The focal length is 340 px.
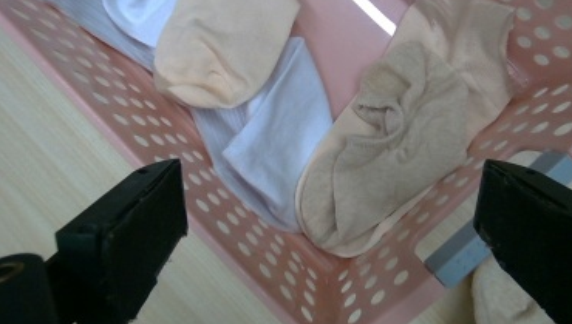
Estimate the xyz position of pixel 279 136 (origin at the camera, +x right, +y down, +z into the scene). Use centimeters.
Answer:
(-0.4, -1.6, 20.9)

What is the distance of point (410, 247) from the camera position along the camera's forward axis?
0.588ft

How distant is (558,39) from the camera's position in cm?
17.4

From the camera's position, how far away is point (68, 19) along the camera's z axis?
21.8 cm

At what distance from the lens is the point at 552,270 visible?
0.219ft

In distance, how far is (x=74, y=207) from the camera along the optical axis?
25.2 centimetres

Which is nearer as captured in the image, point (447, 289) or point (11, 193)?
point (447, 289)

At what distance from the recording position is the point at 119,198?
0.241 ft

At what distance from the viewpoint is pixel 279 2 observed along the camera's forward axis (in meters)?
0.207

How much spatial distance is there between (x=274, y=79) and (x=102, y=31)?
4.92 inches

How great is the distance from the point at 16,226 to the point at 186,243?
13.0cm

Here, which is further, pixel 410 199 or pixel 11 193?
pixel 11 193

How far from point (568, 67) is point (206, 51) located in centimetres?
21.2

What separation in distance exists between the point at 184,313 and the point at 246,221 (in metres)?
0.105

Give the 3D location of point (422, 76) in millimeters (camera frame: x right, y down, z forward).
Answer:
(86, -54, 205)

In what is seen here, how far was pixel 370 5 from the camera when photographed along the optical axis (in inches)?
8.68

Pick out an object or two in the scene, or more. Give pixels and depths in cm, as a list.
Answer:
- beige sock [391,145]: 20.4 cm
- white sock [275,133]: 20.6 cm
- peach sock [221,30]: 20.8 cm

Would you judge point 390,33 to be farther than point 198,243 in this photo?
No
